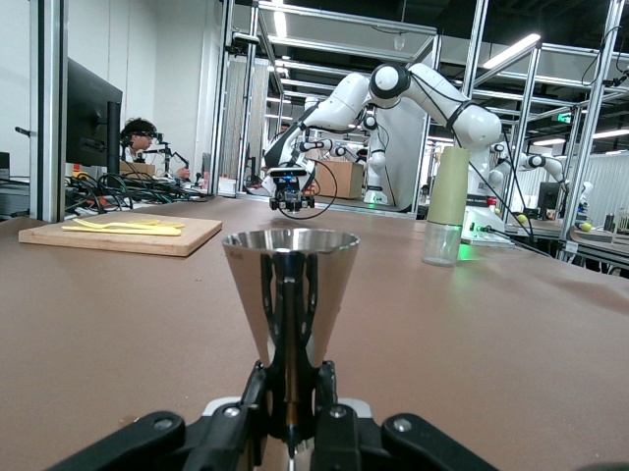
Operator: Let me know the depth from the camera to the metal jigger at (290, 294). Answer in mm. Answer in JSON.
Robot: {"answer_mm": 120}
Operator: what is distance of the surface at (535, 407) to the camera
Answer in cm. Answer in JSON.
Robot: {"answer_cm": 26.2}
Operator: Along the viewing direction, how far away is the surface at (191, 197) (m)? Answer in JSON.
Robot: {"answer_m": 1.694}
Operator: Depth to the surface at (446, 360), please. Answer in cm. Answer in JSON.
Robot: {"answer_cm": 32.2}
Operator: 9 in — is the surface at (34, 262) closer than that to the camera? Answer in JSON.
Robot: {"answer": false}
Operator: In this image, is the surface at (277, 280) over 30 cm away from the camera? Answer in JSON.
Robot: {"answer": false}
